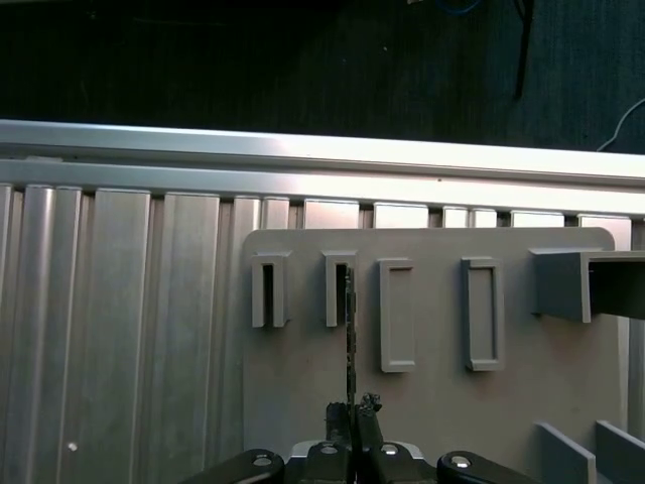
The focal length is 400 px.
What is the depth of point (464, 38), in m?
1.05
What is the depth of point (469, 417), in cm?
21.6
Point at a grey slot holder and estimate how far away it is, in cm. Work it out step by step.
Pixel: (482, 303)
Endpoints: (482, 257), (485, 370)
Size in the image = √((485 − 482)² + (370 − 257)²) = 113 px
Actual size ≈ 5.8 cm
Depth = focal length × actual size / size in the image = 400 × 5.8 / 113 = 20.5 cm
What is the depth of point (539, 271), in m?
0.21
